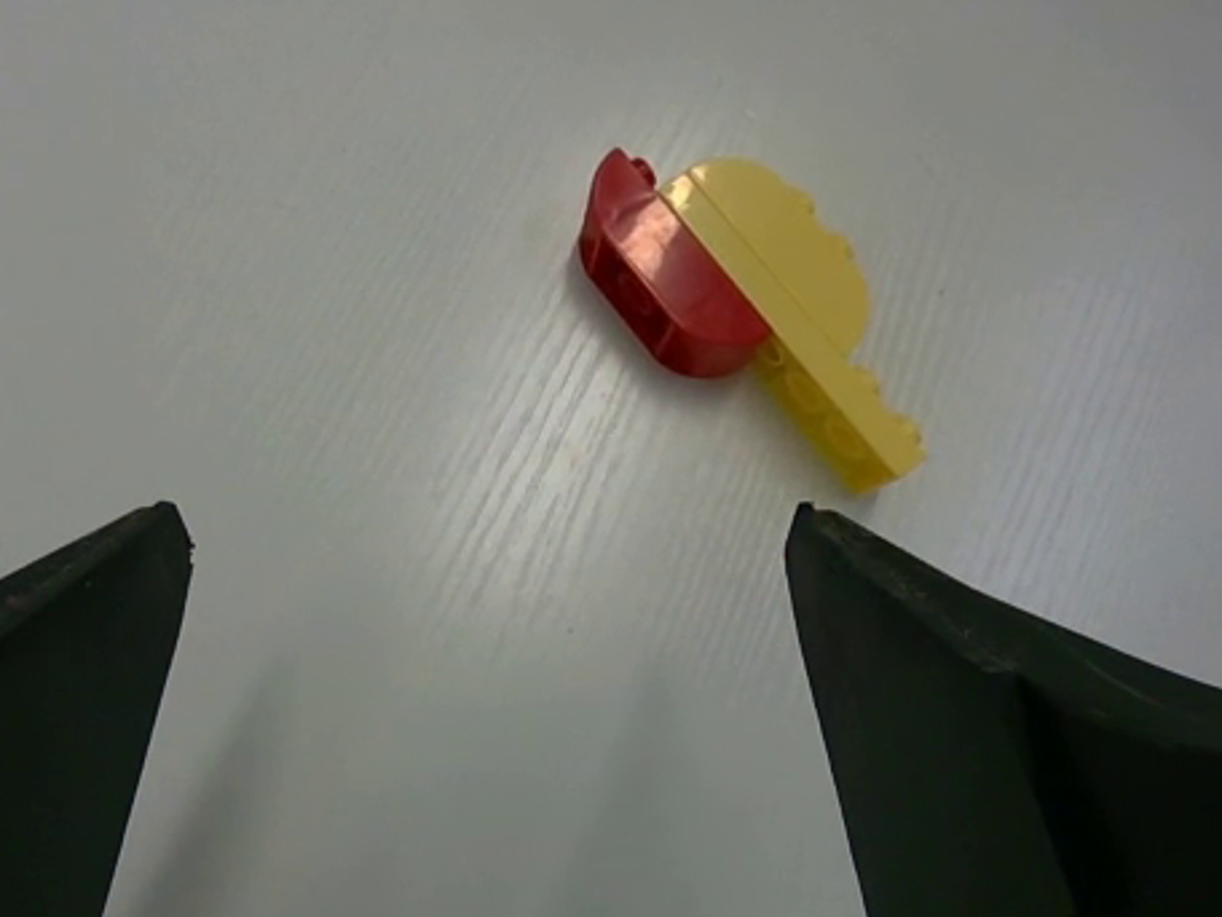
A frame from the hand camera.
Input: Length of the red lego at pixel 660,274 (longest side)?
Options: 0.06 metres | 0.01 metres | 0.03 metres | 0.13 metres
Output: 0.06 metres
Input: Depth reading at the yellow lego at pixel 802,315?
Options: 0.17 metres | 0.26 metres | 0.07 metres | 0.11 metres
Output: 0.26 metres
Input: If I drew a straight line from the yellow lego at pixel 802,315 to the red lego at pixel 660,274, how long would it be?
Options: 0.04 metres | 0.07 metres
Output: 0.04 metres
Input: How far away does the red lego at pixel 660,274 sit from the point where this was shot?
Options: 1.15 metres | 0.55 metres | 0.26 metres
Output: 0.26 metres
